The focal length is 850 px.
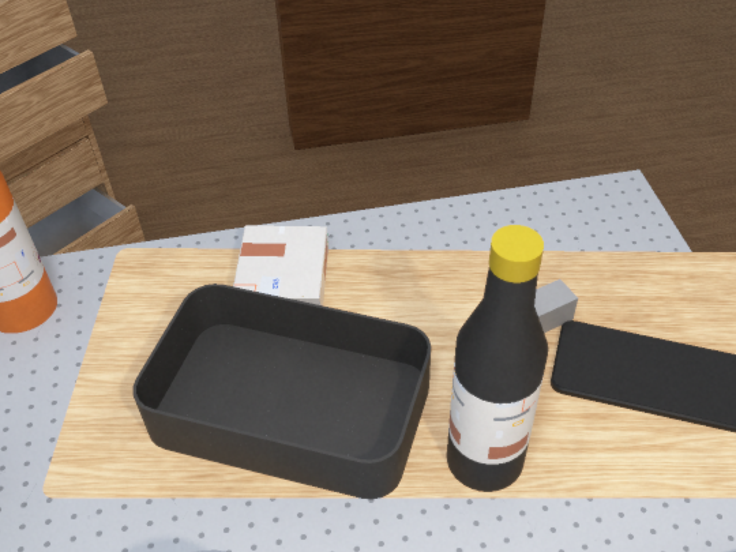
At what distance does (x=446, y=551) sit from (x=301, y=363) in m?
0.20

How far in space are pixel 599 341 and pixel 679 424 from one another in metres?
0.10

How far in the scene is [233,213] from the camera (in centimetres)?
207.2

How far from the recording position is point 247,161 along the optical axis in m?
2.21

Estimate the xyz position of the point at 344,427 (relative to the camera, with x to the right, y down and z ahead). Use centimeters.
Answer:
(-1.9, 11.9, 66.5)

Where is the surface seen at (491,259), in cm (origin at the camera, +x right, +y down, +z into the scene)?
(7.0, -0.9, 48.2)

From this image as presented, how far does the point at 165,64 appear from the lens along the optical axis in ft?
8.24

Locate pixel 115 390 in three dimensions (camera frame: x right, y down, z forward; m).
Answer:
(-0.204, 0.093, 0.699)

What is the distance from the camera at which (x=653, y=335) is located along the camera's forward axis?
2.372 ft

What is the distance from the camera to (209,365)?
2.329ft

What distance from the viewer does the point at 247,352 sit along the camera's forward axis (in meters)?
0.72

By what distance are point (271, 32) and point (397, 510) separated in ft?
7.31

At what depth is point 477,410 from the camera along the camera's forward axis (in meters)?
0.56

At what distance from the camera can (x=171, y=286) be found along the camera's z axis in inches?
30.57

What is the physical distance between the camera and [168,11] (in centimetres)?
271.3
